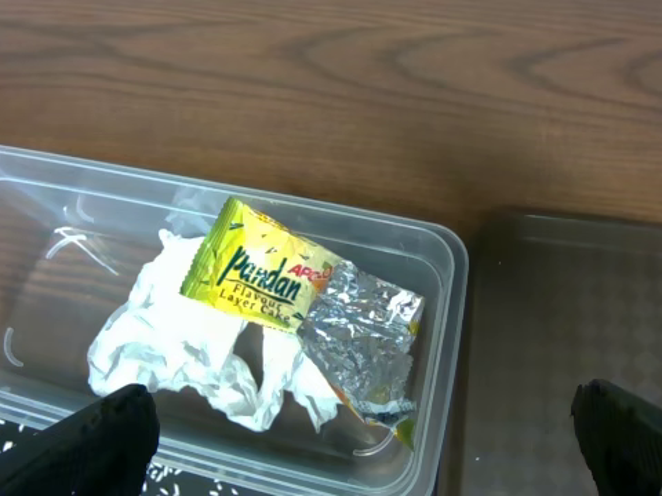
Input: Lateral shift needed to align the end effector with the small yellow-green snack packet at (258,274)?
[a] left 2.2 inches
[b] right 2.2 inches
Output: a
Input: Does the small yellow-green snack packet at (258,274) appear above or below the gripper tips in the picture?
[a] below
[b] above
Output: b
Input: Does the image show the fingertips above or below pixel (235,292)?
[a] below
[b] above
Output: a
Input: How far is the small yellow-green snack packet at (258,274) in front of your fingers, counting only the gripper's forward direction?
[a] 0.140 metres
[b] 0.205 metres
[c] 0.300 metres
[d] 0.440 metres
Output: a
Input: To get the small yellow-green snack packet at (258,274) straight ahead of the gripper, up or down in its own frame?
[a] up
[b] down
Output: b
